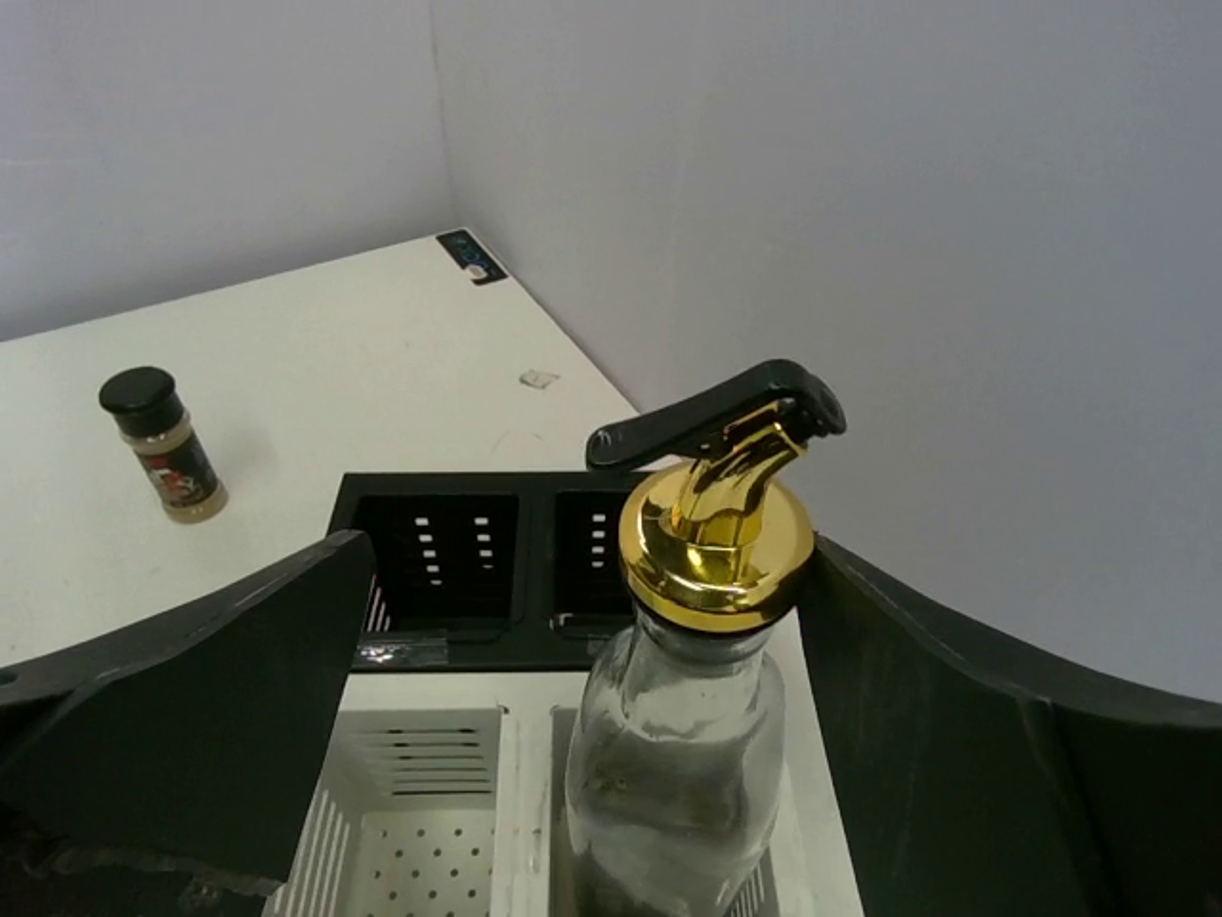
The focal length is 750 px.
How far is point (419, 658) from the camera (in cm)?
29.5
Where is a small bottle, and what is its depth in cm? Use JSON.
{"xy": [142, 400], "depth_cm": 43.5}
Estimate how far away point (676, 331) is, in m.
0.52
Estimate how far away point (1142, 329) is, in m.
0.26
